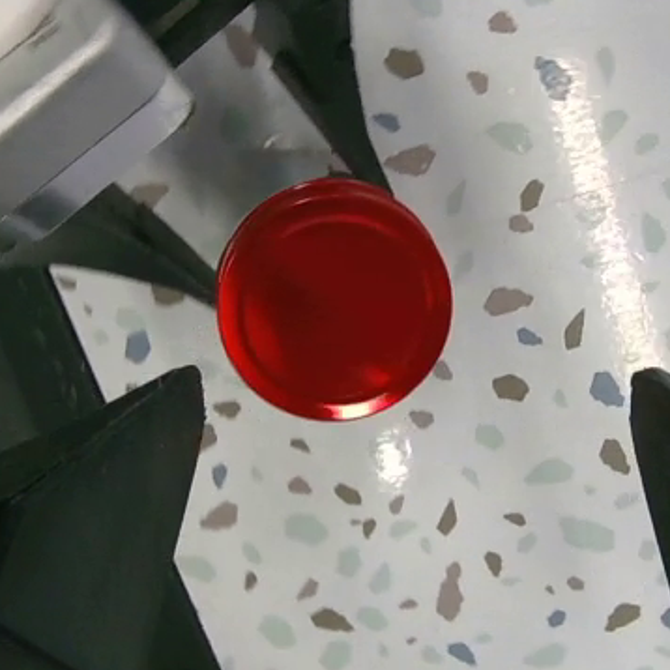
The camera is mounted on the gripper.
Input: Please check if the fingers are aligned to the red lid @ (x=334, y=274) within 0.01m. Answer yes or no.
Output: No
